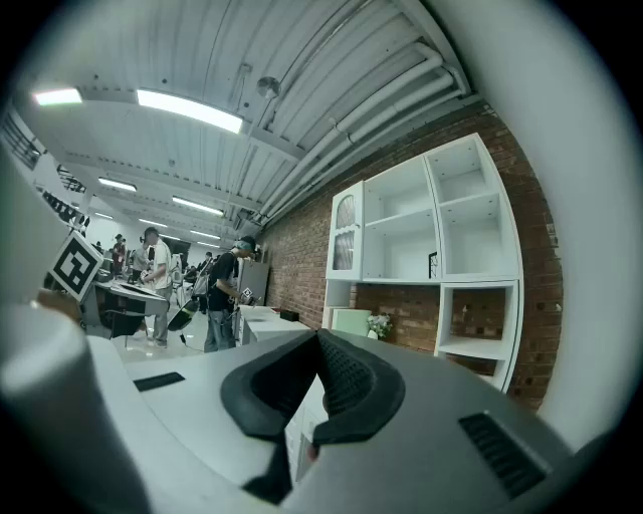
Is point [244, 275] nearer than 500 centimeters to the camera or not? Write 1 for yes and 0 for no. Answer: 1
Is point [373, 119] nearer than 200 centimeters to the camera or not? Write 1 for yes and 0 for no. Answer: 1
Is point [199, 162] nearer than 450 centimeters to the camera or not? Write 1 for yes and 0 for no. Answer: 1
Is point [244, 167] nearer than 100 centimeters to the camera or not? Write 1 for yes and 0 for no. Answer: 0
Is point [249, 273] nearer than 500 centimeters to the camera or not? Write 1 for yes and 0 for no. Answer: 1
Is point [448, 221] nearer than 50 centimeters to the camera or not? Write 1 for yes and 0 for no. Answer: 0
depth of point [377, 163]
Report lengths in cm. Answer: About 125 centimeters.
